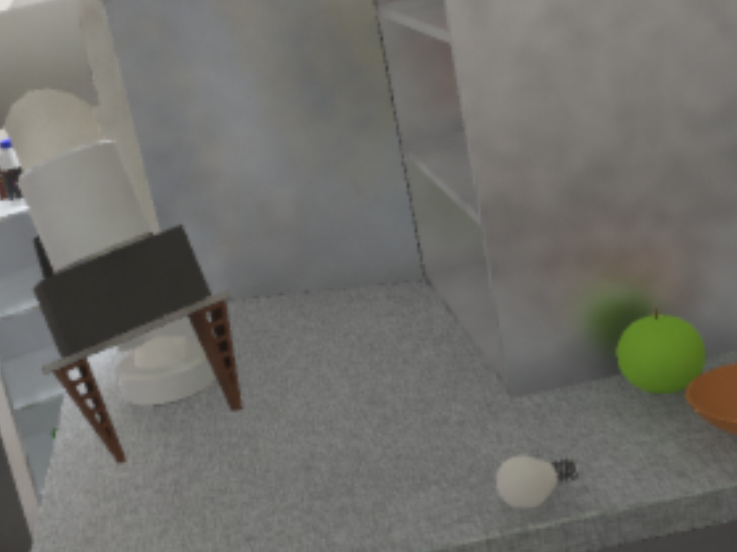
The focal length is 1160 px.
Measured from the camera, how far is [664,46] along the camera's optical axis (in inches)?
38.41

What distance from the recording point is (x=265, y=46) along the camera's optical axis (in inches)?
51.51

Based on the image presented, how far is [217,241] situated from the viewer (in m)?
1.403

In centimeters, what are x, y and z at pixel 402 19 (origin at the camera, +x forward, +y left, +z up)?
(113.9, -3.1, 24.8)

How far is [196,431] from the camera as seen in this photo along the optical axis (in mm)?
1084

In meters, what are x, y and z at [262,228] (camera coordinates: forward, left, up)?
(1.386, 0.127, 0.057)

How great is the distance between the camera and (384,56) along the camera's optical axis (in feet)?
4.239

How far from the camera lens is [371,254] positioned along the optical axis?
137.3 cm

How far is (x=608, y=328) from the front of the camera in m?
1.040

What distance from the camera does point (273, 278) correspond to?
1.407m

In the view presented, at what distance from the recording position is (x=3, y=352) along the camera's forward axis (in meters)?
2.396
